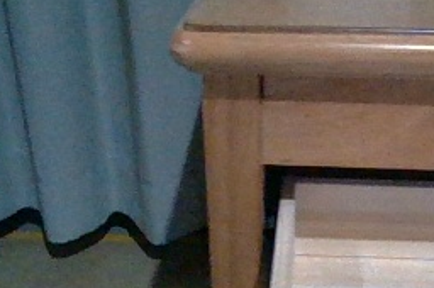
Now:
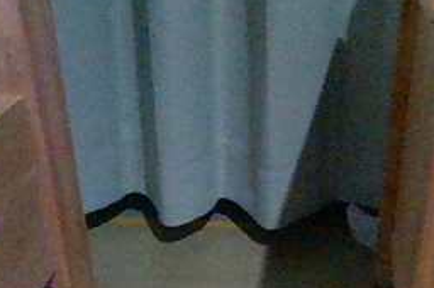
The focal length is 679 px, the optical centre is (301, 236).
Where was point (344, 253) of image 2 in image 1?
hidden
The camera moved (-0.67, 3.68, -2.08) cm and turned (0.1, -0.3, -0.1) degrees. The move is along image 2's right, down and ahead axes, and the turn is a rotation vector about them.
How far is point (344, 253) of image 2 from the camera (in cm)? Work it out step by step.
Match in image 1: hidden, so can't triangulate
Depth by eye ≈ 100.2 cm
